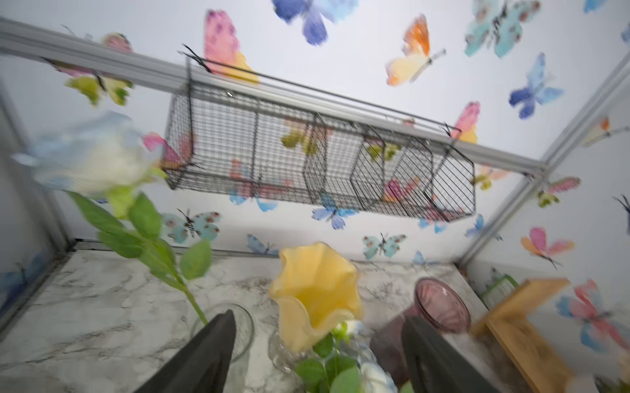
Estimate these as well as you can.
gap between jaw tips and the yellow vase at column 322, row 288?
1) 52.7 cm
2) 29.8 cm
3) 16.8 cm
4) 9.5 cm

2) 29.8 cm

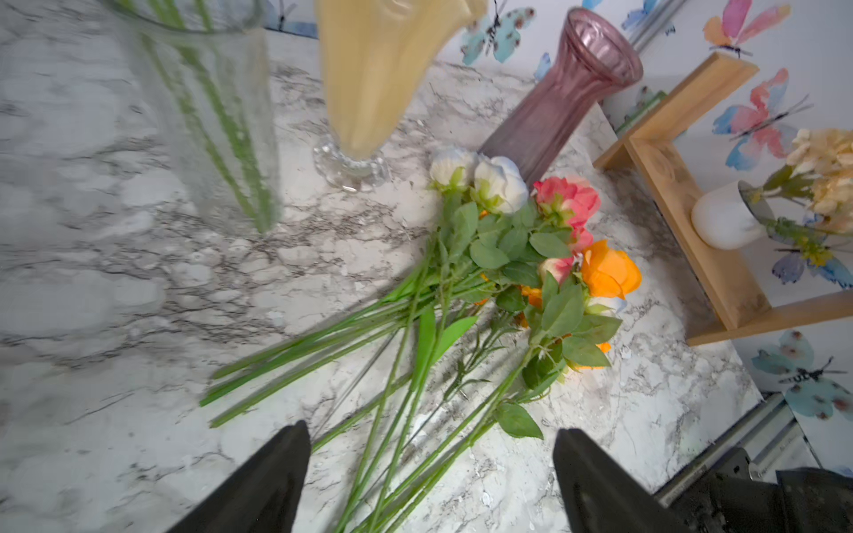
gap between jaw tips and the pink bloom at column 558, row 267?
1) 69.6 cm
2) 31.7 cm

2) 31.7 cm

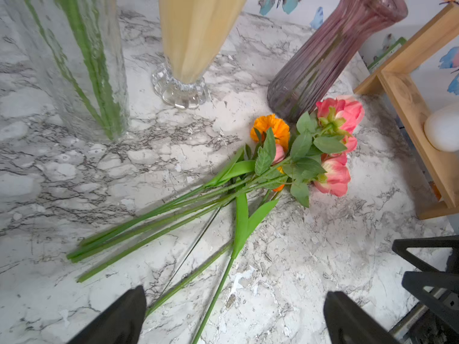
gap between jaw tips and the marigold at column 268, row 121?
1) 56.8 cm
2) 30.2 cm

2) 30.2 cm

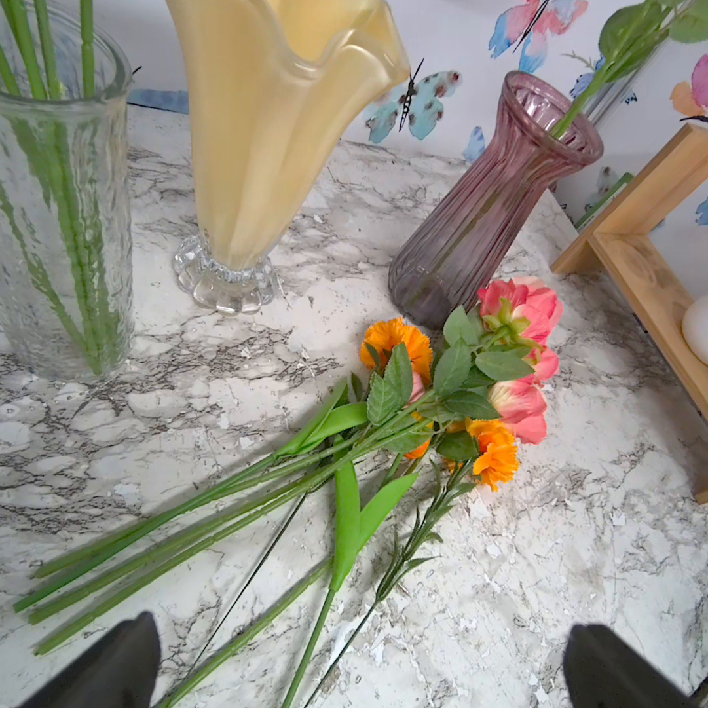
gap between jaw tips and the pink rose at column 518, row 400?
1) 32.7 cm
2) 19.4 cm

1) 32.7 cm

